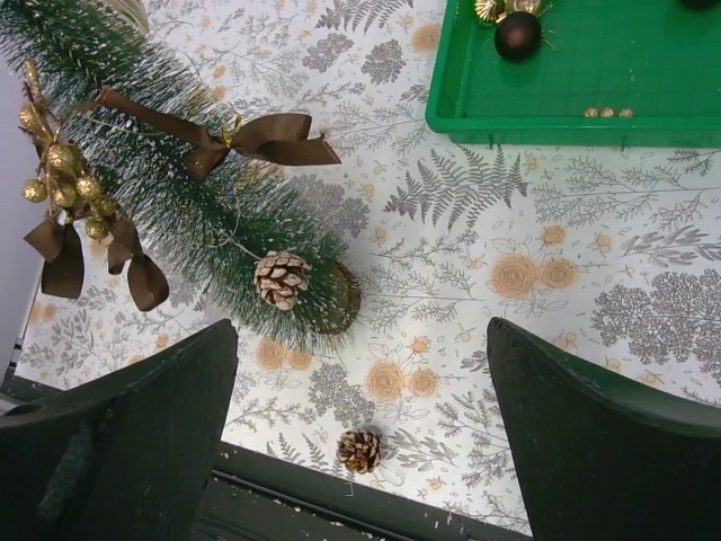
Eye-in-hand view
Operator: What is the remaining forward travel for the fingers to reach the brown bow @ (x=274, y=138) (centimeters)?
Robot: 12
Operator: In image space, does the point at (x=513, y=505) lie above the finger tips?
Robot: no
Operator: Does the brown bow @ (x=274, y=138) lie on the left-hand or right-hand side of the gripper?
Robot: left
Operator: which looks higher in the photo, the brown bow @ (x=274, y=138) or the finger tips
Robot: the brown bow @ (x=274, y=138)
